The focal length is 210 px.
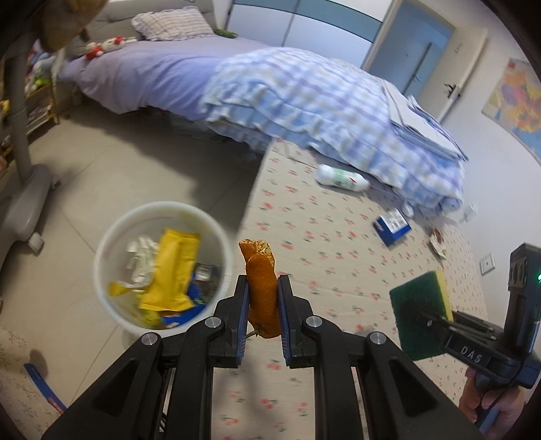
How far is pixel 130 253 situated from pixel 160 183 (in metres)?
0.480

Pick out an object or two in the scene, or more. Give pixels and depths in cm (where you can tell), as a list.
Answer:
- map (520, 108)
- checked blanket (322, 101): 39.9 cm
- yellow wrapper (172, 271): 26.0 cm
- bed (151, 73): 51.9 cm
- orange peel (260, 292): 10.7 cm

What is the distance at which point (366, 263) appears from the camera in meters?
0.314

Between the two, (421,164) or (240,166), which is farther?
(240,166)

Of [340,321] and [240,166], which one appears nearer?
[340,321]

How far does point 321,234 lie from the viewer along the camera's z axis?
32.1cm

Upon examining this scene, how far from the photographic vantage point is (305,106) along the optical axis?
409 mm

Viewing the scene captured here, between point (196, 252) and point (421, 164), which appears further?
point (421, 164)

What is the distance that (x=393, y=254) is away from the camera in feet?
1.143

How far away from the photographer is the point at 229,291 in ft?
0.744

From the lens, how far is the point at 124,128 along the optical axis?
2.664ft

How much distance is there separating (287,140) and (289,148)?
3.2cm

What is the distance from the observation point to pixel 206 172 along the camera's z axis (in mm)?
770

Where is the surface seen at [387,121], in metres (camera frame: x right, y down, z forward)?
(0.262, -0.224, 0.379)

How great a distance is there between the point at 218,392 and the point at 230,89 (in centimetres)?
54.8

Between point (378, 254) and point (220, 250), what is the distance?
0.885 feet

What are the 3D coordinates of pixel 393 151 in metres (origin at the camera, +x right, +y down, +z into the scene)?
(0.267, -0.151, 0.381)

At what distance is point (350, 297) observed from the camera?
26.8cm
